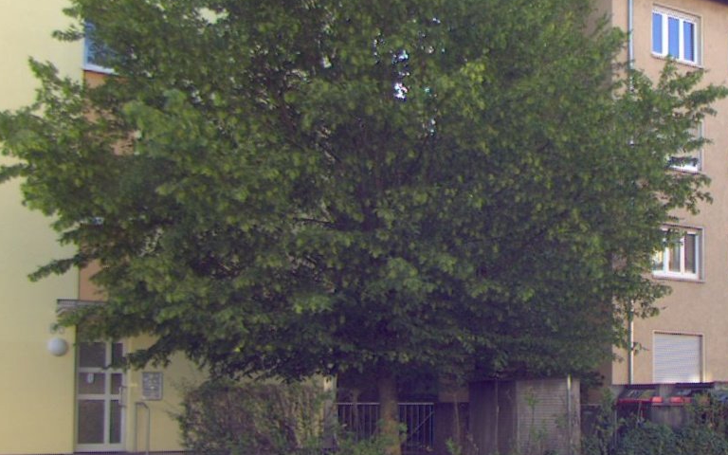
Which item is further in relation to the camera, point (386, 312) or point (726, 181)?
point (726, 181)

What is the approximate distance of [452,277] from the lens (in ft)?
39.9

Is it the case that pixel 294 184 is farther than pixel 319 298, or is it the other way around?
pixel 294 184

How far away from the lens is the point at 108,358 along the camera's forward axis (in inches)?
706

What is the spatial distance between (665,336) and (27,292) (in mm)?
14964

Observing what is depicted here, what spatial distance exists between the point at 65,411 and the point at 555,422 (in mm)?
8765

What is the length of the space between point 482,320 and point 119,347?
5.83m

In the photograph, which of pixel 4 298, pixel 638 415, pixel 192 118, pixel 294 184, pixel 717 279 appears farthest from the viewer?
pixel 717 279

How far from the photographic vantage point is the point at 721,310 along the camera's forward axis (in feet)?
78.8

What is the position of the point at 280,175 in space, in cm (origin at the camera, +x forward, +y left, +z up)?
(1105, 93, 54)

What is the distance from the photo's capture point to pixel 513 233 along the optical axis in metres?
13.4

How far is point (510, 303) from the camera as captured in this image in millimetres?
13814

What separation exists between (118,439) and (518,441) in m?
7.57

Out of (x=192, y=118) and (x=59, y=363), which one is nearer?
(x=192, y=118)

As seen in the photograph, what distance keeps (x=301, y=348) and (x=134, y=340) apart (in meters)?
5.67

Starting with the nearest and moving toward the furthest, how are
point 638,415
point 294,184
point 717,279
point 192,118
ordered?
1. point 192,118
2. point 294,184
3. point 638,415
4. point 717,279

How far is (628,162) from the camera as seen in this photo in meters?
11.4

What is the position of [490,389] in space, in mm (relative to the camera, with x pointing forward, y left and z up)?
(15857, -2199, -2679)

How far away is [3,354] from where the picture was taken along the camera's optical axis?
16991mm

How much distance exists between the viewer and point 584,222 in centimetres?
1289

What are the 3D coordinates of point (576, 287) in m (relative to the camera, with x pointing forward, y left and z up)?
(12.08, -2.81, -0.75)

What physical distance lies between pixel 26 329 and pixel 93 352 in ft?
4.12

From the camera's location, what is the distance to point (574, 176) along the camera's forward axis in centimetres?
1114
